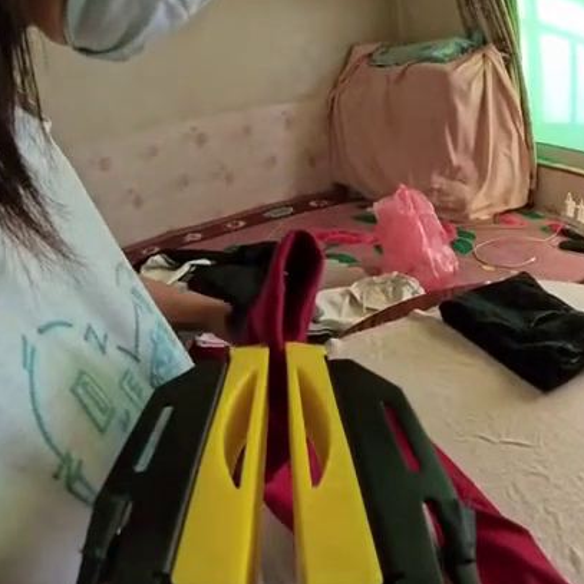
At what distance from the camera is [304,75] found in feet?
7.252

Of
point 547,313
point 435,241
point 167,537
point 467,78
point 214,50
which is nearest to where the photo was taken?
point 167,537

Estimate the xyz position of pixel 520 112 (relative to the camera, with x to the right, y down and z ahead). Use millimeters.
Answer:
(1070, -874, 1659)

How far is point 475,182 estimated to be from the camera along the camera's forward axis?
172.0 centimetres

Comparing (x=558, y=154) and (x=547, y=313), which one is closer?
(x=547, y=313)

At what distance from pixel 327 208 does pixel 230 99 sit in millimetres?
818

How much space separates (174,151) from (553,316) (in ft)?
6.539

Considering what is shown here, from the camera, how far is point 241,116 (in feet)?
7.152

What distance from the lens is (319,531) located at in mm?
62

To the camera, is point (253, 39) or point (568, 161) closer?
point (568, 161)

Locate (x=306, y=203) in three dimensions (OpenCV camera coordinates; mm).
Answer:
(85, -521, 2332)

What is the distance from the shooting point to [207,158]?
2205mm

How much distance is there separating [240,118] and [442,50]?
3.692 feet

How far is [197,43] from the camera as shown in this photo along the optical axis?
193.8cm

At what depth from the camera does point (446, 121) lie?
170.4cm

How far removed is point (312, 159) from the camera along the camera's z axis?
2.424 meters

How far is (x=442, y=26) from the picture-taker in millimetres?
1959

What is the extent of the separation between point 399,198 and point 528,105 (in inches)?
46.10

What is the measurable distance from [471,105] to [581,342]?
1.395 metres

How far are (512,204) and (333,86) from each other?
1.248 meters

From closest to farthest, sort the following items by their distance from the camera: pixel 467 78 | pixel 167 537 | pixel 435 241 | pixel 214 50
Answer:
pixel 167 537, pixel 435 241, pixel 467 78, pixel 214 50

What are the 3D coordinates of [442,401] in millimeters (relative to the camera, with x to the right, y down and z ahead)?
(267, 184, 660)

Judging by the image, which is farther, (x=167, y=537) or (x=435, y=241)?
(x=435, y=241)
